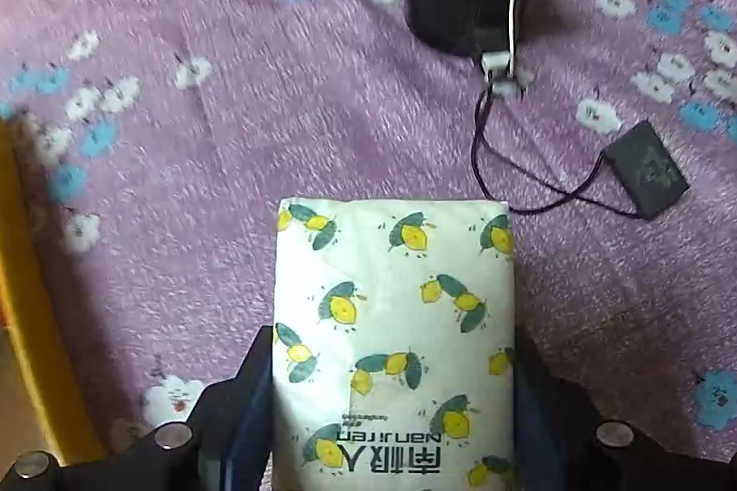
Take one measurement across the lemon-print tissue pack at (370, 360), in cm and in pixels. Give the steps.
Real span ≈ 5.0 cm
Edges: (273, 360), (512, 362)
Apparent span = √((512 - 273)² + (362 - 360)²) = 239 px
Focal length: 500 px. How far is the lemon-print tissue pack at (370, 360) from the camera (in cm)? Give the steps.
Depth = focal length · real span / apparent span = 500 · 5.0 / 239 = 10.5 cm
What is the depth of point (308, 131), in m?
0.204
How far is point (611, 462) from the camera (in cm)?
6.9
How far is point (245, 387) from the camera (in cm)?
9.2
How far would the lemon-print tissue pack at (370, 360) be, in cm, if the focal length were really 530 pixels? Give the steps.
Depth = focal length · real span / apparent span = 530 · 5.0 / 239 = 11.1 cm
